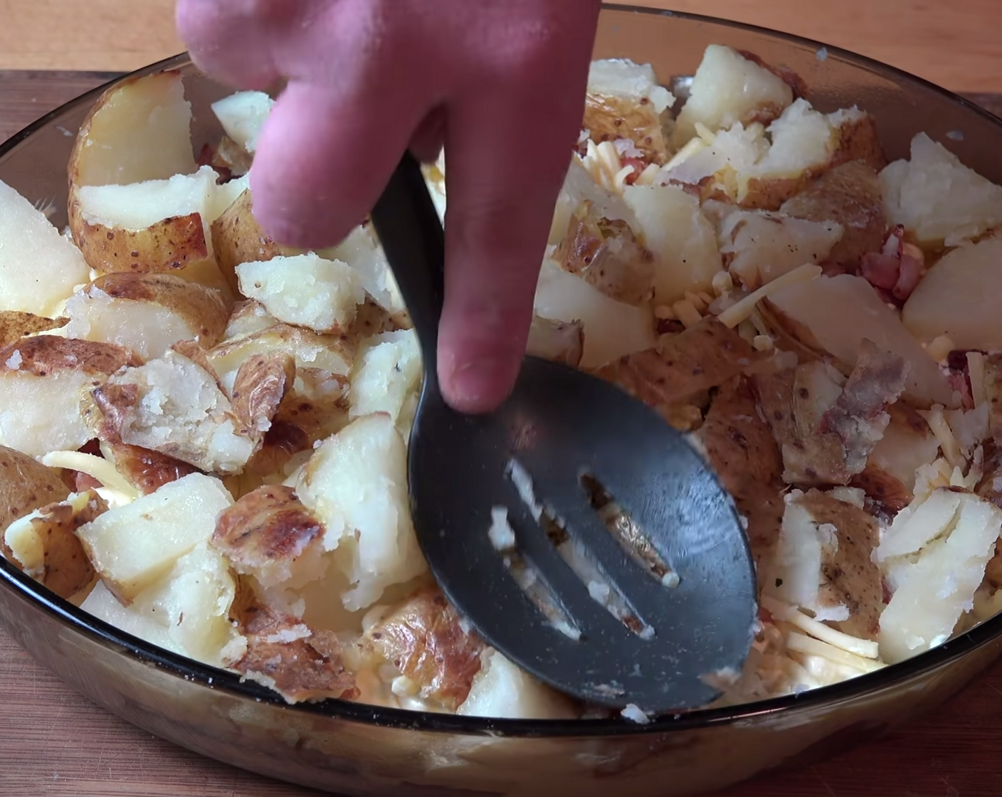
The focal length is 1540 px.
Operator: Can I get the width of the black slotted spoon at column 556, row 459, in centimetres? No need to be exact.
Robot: 6cm
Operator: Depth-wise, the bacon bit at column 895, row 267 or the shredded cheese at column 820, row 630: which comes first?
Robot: the shredded cheese
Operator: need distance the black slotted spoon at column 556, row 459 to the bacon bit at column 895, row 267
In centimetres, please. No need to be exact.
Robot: 12cm
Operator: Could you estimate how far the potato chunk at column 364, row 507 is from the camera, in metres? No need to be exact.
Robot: 0.31m
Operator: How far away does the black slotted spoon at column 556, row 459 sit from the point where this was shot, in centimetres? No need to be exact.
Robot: 32cm
